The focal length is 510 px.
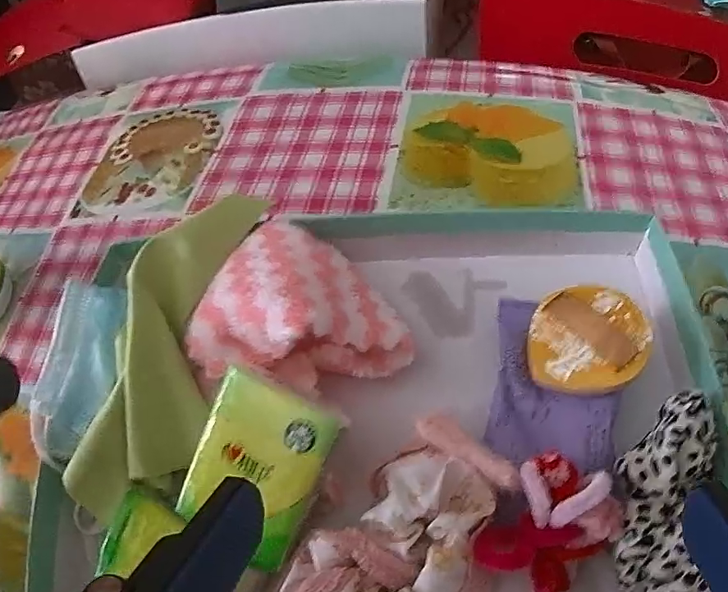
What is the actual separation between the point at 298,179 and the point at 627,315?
0.206m

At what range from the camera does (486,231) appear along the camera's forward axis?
23.6 centimetres

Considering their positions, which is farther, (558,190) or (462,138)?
(462,138)

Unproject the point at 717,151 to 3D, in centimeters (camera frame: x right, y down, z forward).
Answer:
(23.9, -10.8, 27.8)

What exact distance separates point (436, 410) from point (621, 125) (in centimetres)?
23.8

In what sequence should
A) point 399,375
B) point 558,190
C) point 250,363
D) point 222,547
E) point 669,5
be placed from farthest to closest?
point 669,5 → point 558,190 → point 399,375 → point 250,363 → point 222,547

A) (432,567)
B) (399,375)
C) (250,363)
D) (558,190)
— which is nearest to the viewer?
(432,567)

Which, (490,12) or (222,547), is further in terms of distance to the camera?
(490,12)

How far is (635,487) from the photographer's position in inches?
5.51

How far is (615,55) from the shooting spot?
0.389 meters

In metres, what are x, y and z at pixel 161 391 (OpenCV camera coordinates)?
(-0.083, 0.036, 0.189)

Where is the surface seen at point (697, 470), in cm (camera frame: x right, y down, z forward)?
(11.0, 5.9, 13.5)

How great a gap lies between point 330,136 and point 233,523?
0.902 feet

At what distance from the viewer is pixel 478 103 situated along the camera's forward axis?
0.323 meters

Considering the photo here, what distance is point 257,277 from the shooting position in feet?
0.633

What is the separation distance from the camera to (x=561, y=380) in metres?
0.173

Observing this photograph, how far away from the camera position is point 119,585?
0.069 m

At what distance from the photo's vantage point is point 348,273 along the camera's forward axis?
213 mm

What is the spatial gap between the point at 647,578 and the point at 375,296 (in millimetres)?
151

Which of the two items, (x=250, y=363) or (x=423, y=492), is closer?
(x=423, y=492)

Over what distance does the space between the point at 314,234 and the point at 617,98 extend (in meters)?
0.246

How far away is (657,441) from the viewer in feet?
0.457

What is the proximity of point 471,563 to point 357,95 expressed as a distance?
1.007 feet
